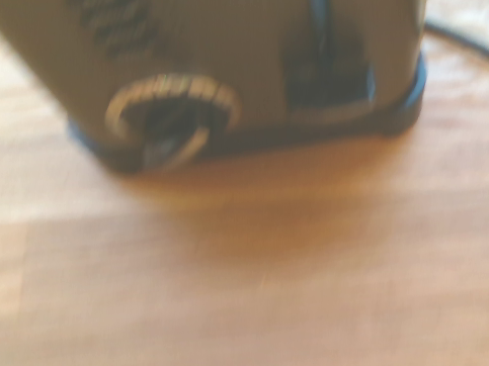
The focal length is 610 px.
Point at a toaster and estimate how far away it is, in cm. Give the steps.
Position in the image: (180, 49)
Opposite edges: (18, 53), (420, 53)
Apparent size = 420 − 18 = 402 px
Physical size ≈ 15.5 cm
Depth = focal length × physical size / apparent size = 610 × 15.5 / 402 = 23.5 cm
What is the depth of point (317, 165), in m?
0.30
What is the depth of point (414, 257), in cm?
28.1
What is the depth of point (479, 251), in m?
0.28
